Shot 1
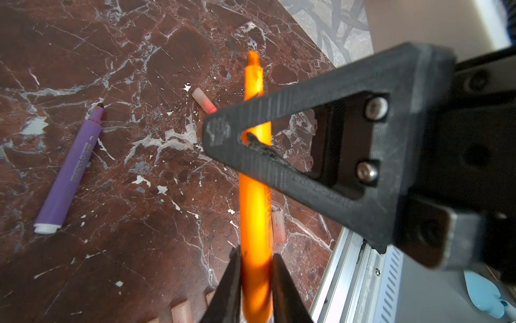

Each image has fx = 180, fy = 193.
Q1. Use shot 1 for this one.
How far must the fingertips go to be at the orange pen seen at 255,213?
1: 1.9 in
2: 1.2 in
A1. 2: 1.2 in

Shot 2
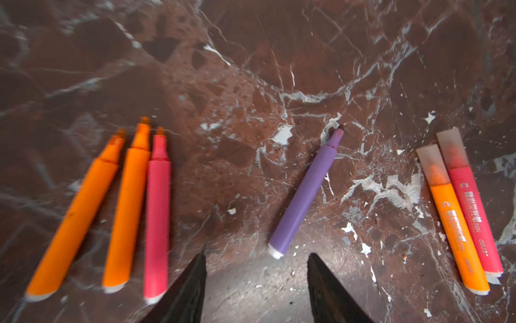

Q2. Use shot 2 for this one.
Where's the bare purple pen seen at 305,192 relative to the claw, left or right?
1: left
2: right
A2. 2: right

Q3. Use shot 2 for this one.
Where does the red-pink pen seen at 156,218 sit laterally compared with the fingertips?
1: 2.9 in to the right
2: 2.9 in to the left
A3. 2: 2.9 in to the left

